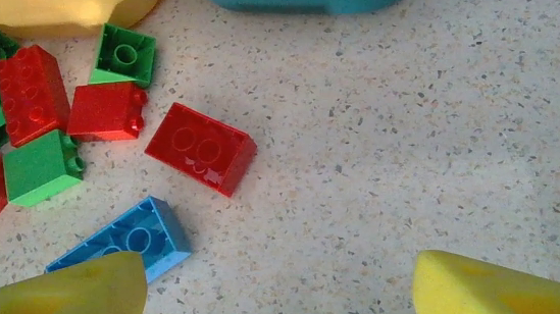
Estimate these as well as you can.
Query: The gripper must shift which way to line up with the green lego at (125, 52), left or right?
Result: left
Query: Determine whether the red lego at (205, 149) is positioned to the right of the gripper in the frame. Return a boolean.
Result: false
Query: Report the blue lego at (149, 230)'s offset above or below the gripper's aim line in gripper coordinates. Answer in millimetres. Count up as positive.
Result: -58
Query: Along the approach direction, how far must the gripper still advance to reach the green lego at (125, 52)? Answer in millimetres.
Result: 167
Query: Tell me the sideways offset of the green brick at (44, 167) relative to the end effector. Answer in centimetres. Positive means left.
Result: +13.2
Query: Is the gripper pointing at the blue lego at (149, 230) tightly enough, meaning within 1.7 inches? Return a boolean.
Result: false
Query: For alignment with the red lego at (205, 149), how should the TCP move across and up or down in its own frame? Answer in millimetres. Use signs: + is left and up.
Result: [+35, -29]
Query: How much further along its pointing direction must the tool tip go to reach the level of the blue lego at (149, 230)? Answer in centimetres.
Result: 7.9
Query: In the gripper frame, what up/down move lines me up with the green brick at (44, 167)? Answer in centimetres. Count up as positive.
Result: -5.1
